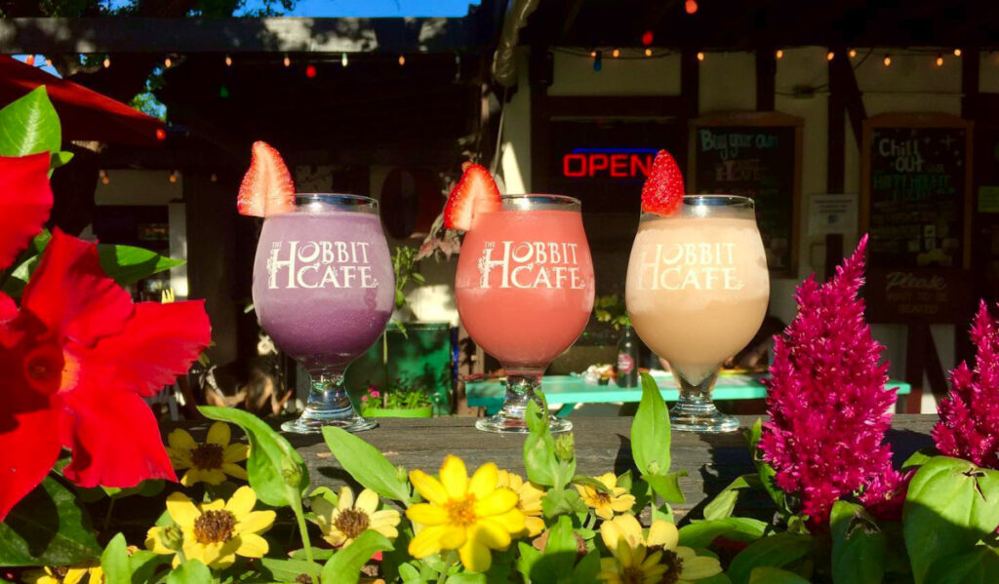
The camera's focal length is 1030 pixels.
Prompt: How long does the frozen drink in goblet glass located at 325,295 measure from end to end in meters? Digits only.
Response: 0.159

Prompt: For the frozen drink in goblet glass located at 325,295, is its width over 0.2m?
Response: No.

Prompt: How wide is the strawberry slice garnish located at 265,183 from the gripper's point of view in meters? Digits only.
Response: 0.039

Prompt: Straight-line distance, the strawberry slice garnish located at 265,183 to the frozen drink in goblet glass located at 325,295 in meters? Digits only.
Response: 0.107

